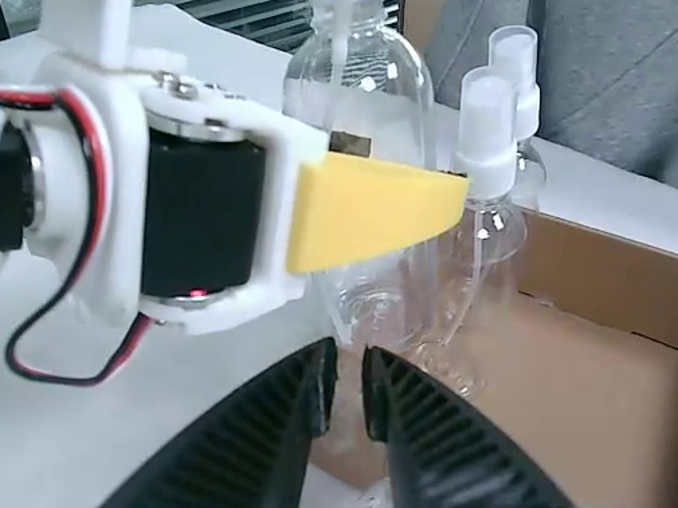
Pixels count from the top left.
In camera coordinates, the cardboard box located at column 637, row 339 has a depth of 0.305 m.
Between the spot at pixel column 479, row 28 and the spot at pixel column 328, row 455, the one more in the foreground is the spot at pixel column 328, row 455.
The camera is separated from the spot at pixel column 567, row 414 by 0.271 m.
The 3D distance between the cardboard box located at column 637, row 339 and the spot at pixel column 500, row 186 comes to 0.156 m.
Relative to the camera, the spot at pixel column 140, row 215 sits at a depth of 0.104 m.
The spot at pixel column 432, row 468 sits 0.092 m from the camera.
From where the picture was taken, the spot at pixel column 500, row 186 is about 0.205 m away.
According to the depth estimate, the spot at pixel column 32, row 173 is 0.108 m from the camera.
